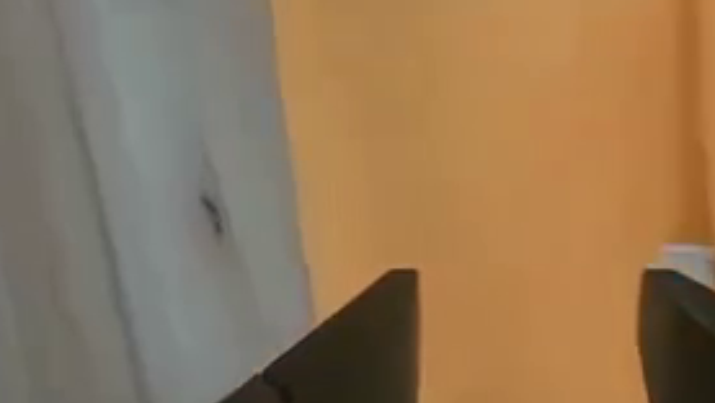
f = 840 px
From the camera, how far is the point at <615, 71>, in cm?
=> 19.9
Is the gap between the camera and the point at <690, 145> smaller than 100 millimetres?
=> no
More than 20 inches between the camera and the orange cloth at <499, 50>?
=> no
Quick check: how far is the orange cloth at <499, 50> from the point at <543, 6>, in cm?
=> 1.6
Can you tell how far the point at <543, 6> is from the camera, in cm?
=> 20.3
